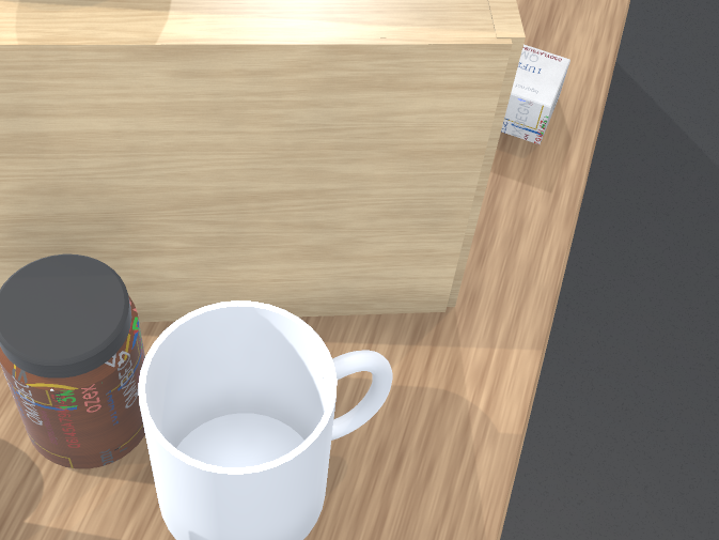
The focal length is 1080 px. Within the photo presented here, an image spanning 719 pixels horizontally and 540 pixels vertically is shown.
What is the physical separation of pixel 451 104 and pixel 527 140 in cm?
24.0

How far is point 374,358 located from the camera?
51.0 centimetres

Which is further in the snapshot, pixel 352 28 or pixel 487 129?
pixel 487 129

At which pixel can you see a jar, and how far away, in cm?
(72, 358), 47.8 cm

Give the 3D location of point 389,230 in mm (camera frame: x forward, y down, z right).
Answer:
(566, -21, 16)

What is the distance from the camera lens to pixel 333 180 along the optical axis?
52.9cm

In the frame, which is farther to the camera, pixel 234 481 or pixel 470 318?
pixel 470 318

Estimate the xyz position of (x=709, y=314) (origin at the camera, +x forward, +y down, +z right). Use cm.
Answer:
(157.5, 6.6, 51.5)

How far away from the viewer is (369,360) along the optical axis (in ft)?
1.66

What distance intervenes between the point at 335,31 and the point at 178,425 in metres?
0.22

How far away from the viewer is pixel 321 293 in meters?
0.61

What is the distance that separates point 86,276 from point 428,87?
18.1 centimetres

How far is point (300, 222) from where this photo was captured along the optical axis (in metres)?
0.56

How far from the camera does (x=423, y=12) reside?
471 mm

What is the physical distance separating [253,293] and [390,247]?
0.08 meters

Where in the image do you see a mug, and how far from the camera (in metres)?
[246,416], 0.584 metres

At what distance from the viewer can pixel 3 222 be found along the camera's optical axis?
1.753 feet

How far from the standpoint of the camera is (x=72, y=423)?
517mm

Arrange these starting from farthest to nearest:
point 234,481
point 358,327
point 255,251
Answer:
point 358,327, point 255,251, point 234,481
